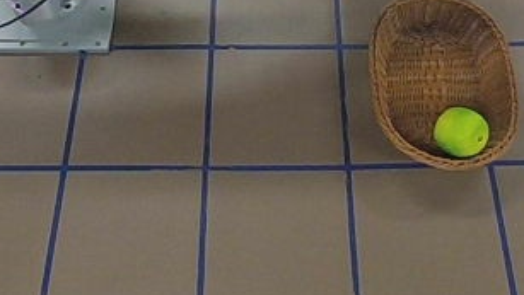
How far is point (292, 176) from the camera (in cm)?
105.5
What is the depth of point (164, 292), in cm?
96.3
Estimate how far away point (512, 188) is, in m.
1.037
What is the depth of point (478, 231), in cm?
100.4
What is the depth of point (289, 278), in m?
0.973
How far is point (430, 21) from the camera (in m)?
1.183
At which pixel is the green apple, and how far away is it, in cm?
(461, 132), 98.9 cm
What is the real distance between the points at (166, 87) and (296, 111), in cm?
24.0
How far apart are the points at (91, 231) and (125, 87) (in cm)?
26.5
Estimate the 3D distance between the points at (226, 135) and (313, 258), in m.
0.254
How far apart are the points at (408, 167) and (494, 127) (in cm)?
15.6
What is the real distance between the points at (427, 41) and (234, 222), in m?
0.482
